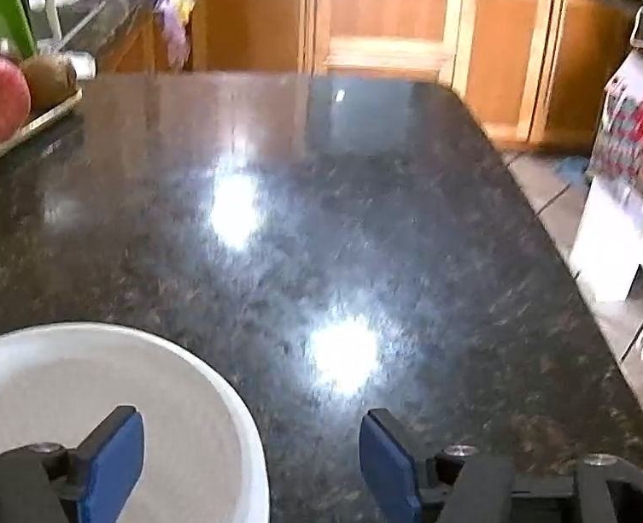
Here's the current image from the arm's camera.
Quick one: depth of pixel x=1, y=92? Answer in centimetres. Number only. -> 45.1
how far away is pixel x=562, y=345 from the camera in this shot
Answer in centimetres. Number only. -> 33.8
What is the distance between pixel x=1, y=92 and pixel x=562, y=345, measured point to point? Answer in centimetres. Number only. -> 44.3
